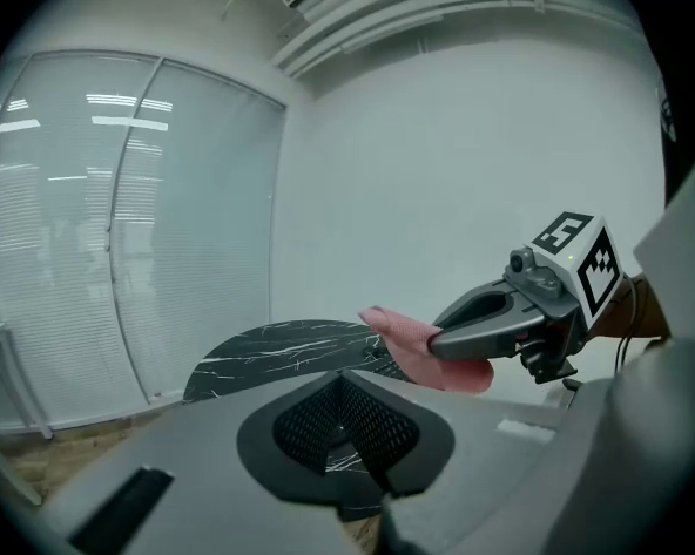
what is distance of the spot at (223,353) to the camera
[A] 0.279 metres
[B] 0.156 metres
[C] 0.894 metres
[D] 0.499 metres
D
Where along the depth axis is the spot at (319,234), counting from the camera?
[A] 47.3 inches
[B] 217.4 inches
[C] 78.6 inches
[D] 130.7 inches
A
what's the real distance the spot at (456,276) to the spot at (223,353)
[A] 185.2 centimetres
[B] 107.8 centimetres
B
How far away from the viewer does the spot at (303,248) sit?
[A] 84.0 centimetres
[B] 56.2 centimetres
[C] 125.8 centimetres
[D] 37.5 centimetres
C
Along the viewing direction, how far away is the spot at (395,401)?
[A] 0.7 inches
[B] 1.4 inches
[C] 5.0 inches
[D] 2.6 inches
D
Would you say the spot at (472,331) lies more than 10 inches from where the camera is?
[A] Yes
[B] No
B
